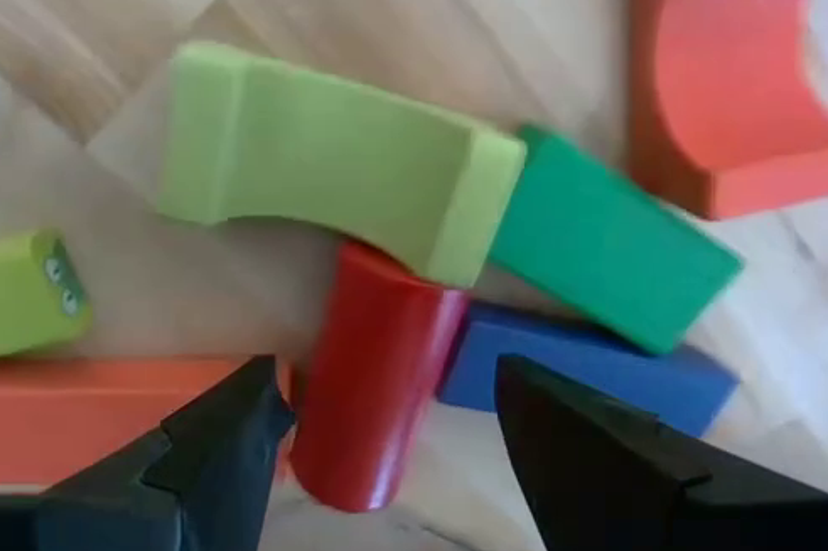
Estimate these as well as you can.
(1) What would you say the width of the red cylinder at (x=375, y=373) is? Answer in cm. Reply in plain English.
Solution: The true width of the red cylinder at (x=375, y=373) is 2.8 centimetres.
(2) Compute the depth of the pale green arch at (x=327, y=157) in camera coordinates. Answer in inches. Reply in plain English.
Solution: Along the camera's viewing axis, the pale green arch at (x=327, y=157) is 3.9 inches out.
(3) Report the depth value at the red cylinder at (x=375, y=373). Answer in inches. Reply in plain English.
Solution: The red cylinder at (x=375, y=373) has a depth from the camera of 4.6 inches.
